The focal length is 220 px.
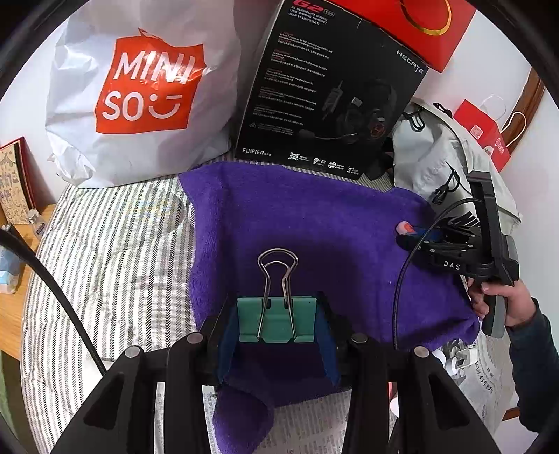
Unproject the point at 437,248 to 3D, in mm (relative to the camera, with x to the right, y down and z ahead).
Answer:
(183, 21, 200)

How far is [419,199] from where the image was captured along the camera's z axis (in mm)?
295

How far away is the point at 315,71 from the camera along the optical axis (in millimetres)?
192

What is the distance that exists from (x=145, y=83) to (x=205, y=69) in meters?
0.048

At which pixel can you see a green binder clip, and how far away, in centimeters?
[276, 319], 10.4 centimeters

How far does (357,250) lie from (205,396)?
207 millimetres

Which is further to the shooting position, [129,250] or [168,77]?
[129,250]

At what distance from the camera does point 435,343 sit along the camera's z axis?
0.145 meters

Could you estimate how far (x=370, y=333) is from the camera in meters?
0.171

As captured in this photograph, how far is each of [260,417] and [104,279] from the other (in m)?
0.158

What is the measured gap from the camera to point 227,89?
0.567ft

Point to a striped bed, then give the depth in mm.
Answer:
[104, 251], 146 mm

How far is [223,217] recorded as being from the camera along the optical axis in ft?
0.573

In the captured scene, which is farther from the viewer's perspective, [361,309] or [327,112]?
[327,112]

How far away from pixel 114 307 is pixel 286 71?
27.7 centimetres

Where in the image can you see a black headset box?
(332, 90)

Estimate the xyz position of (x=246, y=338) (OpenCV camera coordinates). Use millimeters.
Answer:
(-18, 60, 105)

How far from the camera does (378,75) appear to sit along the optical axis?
0.196m

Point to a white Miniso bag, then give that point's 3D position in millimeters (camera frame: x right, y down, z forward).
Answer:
(139, 93), at (-103, -103, 113)

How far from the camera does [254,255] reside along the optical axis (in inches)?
7.40

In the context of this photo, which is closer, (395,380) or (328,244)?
(395,380)
